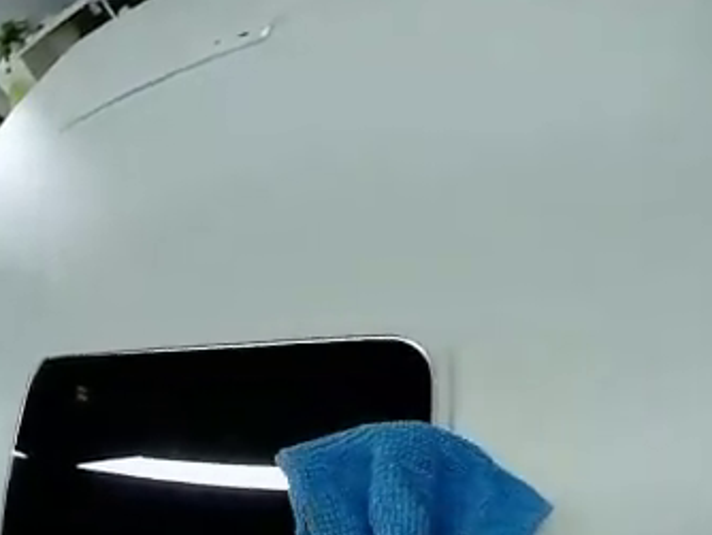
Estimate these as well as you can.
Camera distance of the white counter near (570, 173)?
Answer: approx. 19.6 cm
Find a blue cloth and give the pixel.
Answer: (410, 493)
